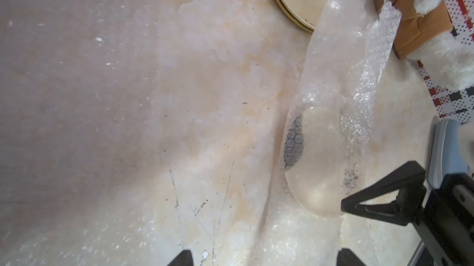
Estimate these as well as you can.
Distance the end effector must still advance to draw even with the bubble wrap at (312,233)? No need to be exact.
about 13cm

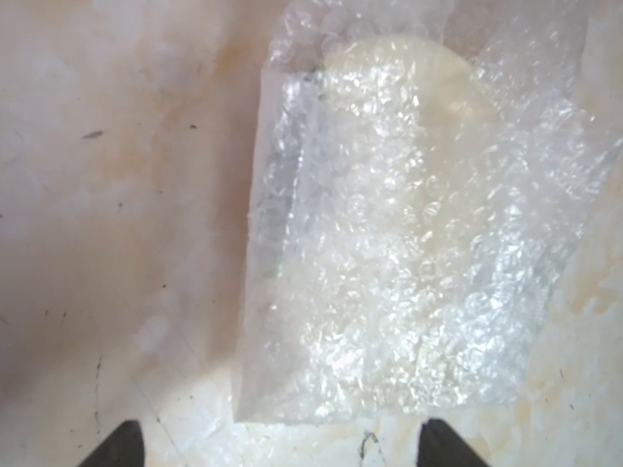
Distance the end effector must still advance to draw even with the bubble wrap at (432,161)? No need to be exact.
about 7cm

